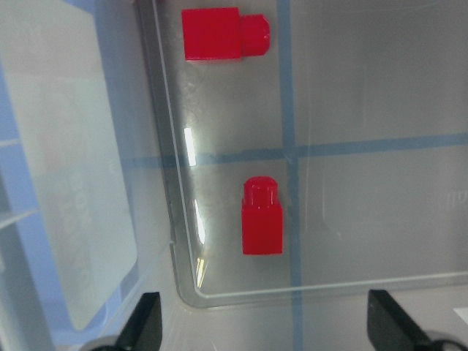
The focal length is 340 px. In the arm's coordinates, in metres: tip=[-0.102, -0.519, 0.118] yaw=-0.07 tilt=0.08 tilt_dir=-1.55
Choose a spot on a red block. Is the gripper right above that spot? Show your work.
Red block: at (262, 211)
Spot straight below the gripper: (252, 229)
Error right in the image ≈ 0.007 m
Error up in the image ≈ 0.014 m
Image right, in the arm's axes = (cos(yaw), sin(yaw)) = (cos(-0.07), sin(-0.07)) = (0.998, -0.070)
Image up, in the arm's axes = (-sin(yaw), cos(yaw)) = (0.070, 0.998)
Move = error right × image right + error up × image up = 0.007 × (0.998, -0.070) + 0.014 × (0.070, 0.998) = (0.008, 0.013) m
Target = tip + move = (-0.102, -0.519) + (0.008, 0.013) = (-0.094, -0.506) m
Distance to move = √(0.008² + 0.013²) = 0.015 m
Lined up (within 0.02 m)? 0.015 < 0.02, so yes
